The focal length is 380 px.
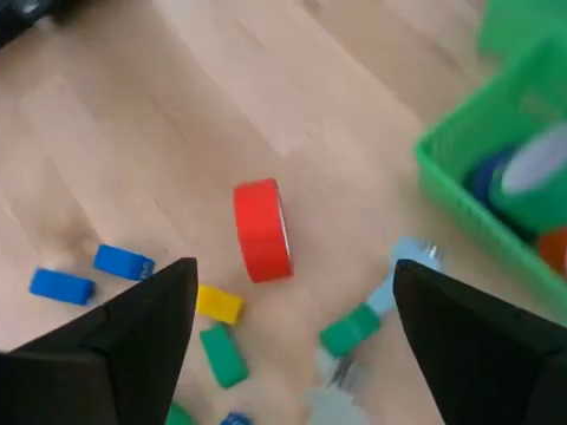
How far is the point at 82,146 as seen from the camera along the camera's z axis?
296 mm

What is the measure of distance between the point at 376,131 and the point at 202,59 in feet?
0.491

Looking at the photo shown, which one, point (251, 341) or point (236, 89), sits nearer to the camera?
point (251, 341)

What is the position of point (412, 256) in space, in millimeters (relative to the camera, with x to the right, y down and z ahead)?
(70, 24, 213)

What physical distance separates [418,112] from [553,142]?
9.6cm

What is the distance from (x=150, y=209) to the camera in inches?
10.96

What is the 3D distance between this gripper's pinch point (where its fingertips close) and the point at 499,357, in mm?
53

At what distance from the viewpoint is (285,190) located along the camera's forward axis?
0.901 feet

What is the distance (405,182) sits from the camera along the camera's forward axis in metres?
0.270

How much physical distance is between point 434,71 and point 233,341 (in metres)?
0.240

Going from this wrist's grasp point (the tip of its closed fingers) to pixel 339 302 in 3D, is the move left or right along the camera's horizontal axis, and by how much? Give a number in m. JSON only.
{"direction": "right", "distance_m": 0.031}

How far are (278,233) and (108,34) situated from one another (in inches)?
9.71

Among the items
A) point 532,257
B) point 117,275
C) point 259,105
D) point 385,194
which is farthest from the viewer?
point 259,105

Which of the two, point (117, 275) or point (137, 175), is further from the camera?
point (137, 175)

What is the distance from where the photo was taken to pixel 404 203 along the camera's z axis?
0.266 metres

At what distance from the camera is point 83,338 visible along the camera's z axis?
60 mm

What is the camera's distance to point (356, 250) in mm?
261

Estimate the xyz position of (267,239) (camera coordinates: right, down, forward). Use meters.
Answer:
(-0.009, 0.014, 0.210)

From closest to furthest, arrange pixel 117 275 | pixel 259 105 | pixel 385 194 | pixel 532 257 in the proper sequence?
1. pixel 532 257
2. pixel 117 275
3. pixel 385 194
4. pixel 259 105

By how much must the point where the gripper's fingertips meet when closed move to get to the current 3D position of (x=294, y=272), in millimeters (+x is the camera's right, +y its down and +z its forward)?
(2, 22, 151)

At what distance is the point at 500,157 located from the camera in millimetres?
242

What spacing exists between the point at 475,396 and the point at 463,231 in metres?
0.204

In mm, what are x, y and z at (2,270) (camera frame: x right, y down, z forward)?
(-211, 44, 275)

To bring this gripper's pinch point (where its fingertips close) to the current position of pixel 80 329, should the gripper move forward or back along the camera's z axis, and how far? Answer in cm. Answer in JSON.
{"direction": "back", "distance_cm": 4.6}

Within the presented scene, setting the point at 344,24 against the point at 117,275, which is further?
the point at 344,24

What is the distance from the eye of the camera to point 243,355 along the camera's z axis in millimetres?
249

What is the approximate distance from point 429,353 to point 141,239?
0.230 m
